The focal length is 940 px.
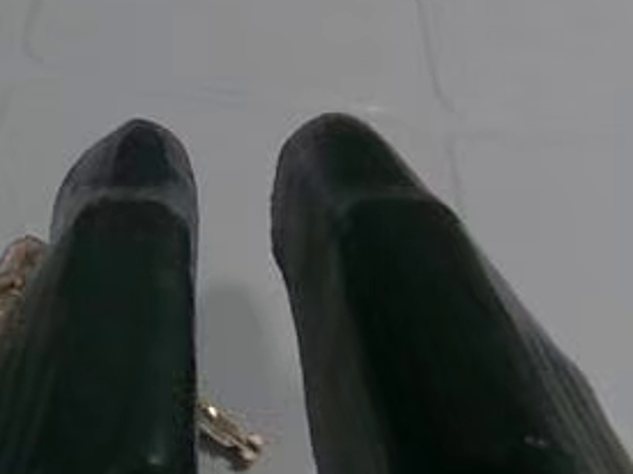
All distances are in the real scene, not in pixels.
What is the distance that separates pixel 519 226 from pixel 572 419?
15.8 centimetres

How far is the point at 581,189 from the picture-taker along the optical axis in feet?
0.80

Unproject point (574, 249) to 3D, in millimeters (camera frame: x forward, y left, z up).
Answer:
(226, -58, -2)

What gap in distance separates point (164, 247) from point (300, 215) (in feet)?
0.08

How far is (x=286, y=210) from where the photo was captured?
10.5 centimetres

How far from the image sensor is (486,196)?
0.745 ft

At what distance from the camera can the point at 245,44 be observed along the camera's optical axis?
0.23 meters

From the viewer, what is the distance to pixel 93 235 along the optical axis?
73 mm

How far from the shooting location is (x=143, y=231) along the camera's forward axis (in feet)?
0.24

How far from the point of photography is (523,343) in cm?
7.3

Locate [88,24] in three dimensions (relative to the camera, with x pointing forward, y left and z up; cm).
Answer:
(21.6, 5.4, 5.1)

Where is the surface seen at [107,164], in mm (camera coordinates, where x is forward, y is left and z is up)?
(87, 20, 7)

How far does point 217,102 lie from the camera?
0.21m

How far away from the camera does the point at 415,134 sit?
23.4 centimetres
